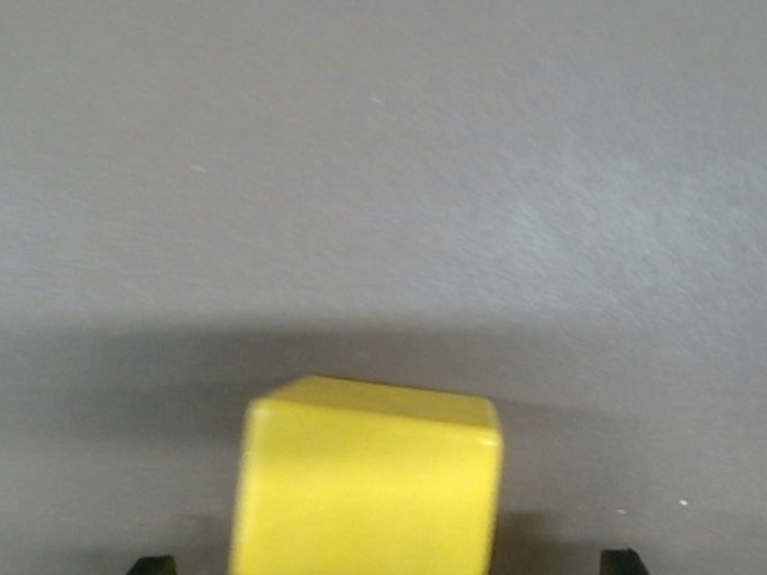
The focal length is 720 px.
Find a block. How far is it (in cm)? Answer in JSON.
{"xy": [367, 488], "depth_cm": 14.1}
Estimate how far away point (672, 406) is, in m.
0.177
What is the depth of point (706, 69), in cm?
17.6
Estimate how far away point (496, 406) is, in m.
0.178
